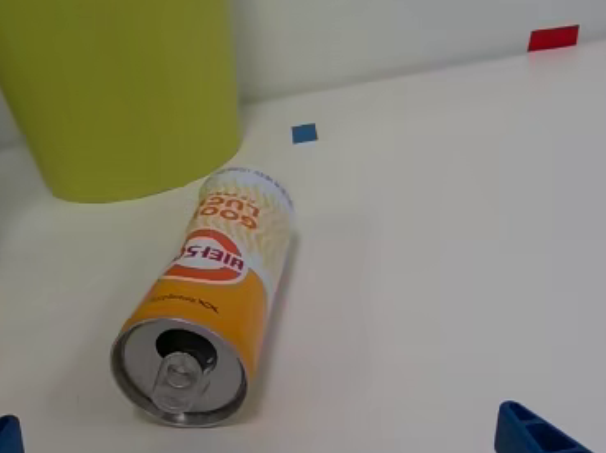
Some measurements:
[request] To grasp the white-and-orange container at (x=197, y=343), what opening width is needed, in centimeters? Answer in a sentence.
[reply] The span of the white-and-orange container at (x=197, y=343) from edge to edge is 4.6 centimeters.
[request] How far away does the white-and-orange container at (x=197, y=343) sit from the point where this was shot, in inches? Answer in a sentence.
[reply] The estimated depth of the white-and-orange container at (x=197, y=343) from the camera is 9.1 inches.
